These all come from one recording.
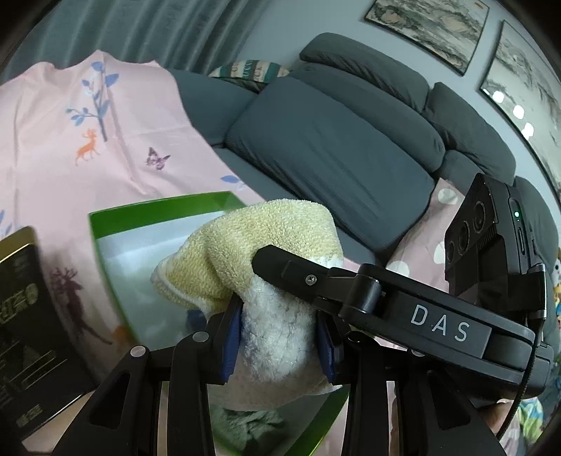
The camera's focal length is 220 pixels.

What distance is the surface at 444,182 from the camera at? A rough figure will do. The distance from the camera to the surface at 444,182 comes out to 53 centimetres.
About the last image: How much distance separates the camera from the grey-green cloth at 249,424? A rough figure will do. As far as I can tell, the grey-green cloth at 249,424 is 12 centimetres from the camera.
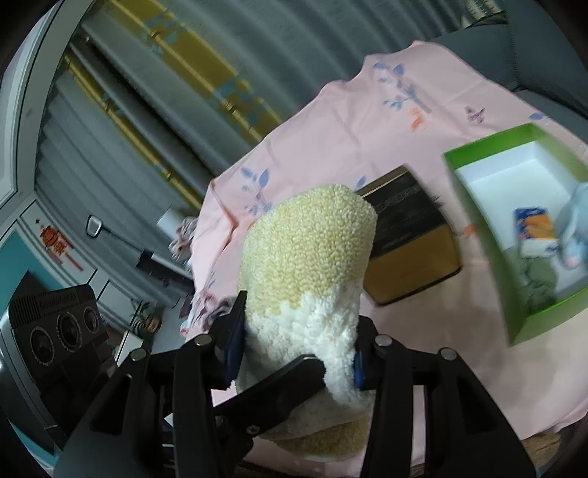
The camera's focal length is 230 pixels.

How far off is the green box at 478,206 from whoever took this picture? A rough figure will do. As far as I can tell, the green box at 478,206 is 17 centimetres from the camera.
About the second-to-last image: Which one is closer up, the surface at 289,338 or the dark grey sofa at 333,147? Looking at the surface at 289,338 and the dark grey sofa at 333,147, what sits nearer the lens is the surface at 289,338.
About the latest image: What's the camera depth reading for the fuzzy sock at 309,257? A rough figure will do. The fuzzy sock at 309,257 sits 9 centimetres from the camera.
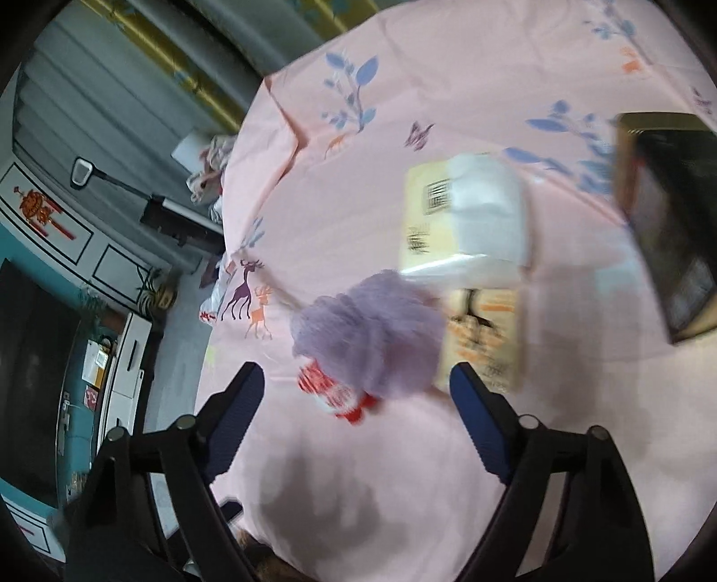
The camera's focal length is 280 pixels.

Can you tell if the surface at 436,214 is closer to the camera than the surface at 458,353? No.
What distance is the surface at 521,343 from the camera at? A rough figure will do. The picture puts the surface at 521,343 at a depth of 17 centimetres.
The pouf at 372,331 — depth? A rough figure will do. Relative to the camera, the pouf at 372,331 sits at a depth of 17 centimetres.
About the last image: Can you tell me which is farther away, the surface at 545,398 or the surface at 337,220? Between the surface at 337,220 and the surface at 545,398, the one that lies farther from the camera is the surface at 337,220.
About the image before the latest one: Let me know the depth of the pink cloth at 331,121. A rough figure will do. The pink cloth at 331,121 has a depth from the camera of 59 centimetres.
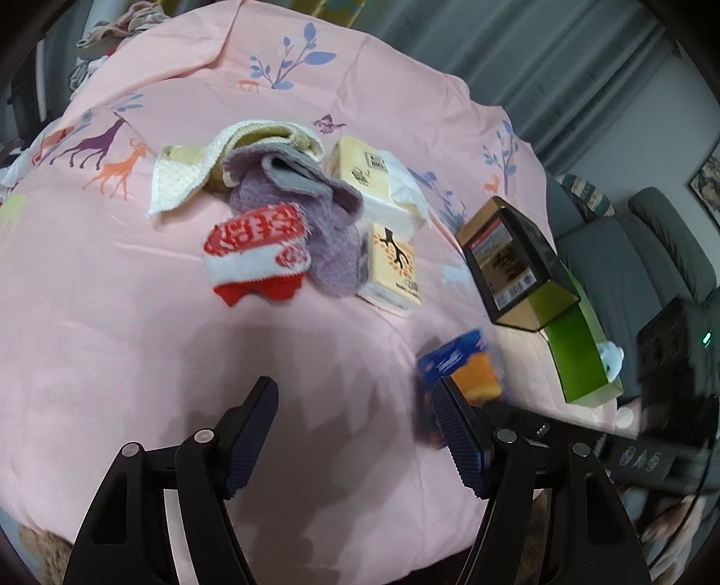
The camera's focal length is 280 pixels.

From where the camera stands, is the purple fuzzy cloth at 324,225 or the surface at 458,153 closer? Looking at the purple fuzzy cloth at 324,225 and the surface at 458,153, what sits nearer the lens is the purple fuzzy cloth at 324,225.
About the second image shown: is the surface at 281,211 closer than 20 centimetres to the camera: Yes.
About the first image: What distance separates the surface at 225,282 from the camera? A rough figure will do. The distance between the lens and the surface at 225,282 is 11 centimetres.
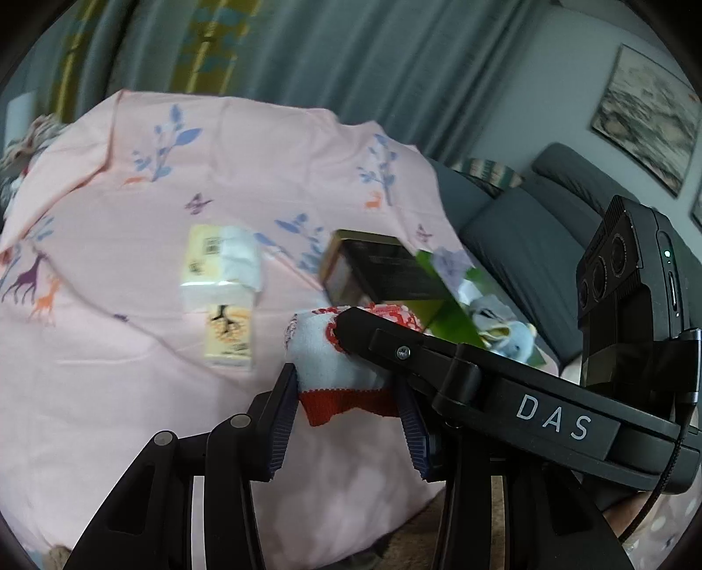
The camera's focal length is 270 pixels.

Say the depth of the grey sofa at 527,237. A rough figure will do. In camera coordinates, the grey sofa at 527,237 has a depth of 79 centimetres.
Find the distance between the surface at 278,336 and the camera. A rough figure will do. The distance from the camera to the surface at 278,336 is 32 centimetres.
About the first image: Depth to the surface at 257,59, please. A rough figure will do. The picture puts the surface at 257,59 at a depth of 92 centimetres.
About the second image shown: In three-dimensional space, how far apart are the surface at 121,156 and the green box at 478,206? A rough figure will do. The straight-line distance between the surface at 121,156 and the green box at 478,206 is 175 centimetres.
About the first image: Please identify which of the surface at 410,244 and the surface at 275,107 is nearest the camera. Measured from the camera, the closer of the surface at 410,244 and the surface at 275,107 is the surface at 410,244.
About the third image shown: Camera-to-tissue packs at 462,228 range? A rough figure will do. The estimated depth of the tissue packs at 462,228 from the camera is 18 centimetres.
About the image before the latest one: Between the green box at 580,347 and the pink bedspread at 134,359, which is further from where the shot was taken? Between the pink bedspread at 134,359 and the green box at 580,347, the object deeper in the scene is the green box.
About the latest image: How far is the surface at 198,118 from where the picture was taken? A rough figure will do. Looking through the camera, the surface at 198,118 is about 45 centimetres away.
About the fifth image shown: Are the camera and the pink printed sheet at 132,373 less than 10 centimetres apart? No.
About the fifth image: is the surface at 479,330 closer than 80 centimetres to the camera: Yes.
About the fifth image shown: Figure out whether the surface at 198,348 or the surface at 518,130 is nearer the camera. Comparing the surface at 518,130 with the surface at 198,348, the nearer to the camera is the surface at 198,348.
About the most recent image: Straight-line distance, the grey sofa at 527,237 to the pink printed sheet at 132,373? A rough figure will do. The straight-line distance between the grey sofa at 527,237 and the pink printed sheet at 132,373 is 108 centimetres.
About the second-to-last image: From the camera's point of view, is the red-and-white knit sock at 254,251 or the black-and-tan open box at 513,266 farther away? Given the black-and-tan open box at 513,266 and the red-and-white knit sock at 254,251, the farther one from the lens is the black-and-tan open box.
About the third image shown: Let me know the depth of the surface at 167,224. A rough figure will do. The surface at 167,224 is at a depth of 100 centimetres.
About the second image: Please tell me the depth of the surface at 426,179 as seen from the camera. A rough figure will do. From where the picture was taken, the surface at 426,179 is about 36 centimetres away.
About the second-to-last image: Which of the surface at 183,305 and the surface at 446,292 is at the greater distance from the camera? Comparing the surface at 183,305 with the surface at 446,292, the object at greater depth is the surface at 446,292.
